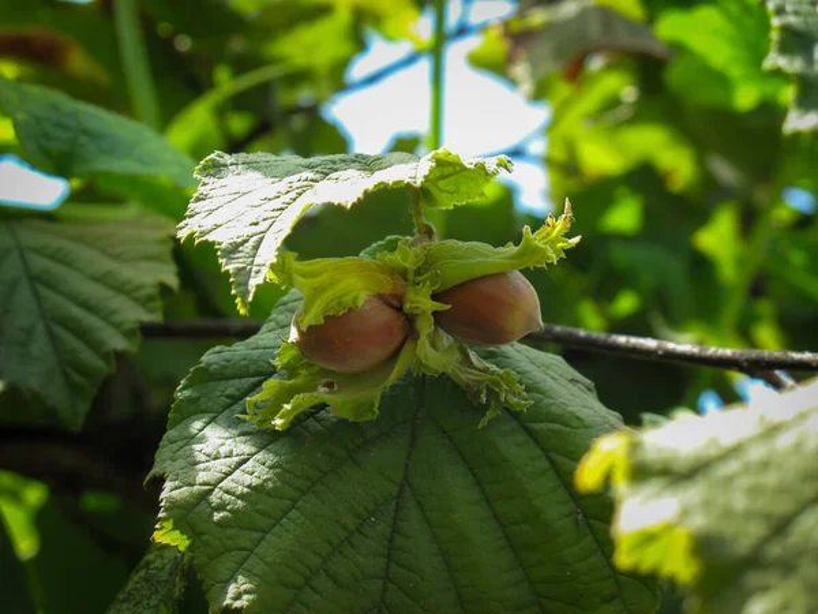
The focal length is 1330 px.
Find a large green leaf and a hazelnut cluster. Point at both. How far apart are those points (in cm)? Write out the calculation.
Large green leaf: pixel (391, 497), depth ≈ 21.9 cm
Hazelnut cluster: pixel (391, 325), depth ≈ 21.1 cm
Difference across the image ≈ 2.9 cm
Depth difference = 21.9 - 21.1 = 0.8 cm
Distance = sqrt(difference across the image^2 + depth difference^2) = sqrt(2.9^2 + 0.8^2) = 3.0 cm
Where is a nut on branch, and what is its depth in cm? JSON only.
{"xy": [355, 336], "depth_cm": 20.7}
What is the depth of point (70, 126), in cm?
30.8
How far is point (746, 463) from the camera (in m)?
0.156
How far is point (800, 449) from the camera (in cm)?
15.8
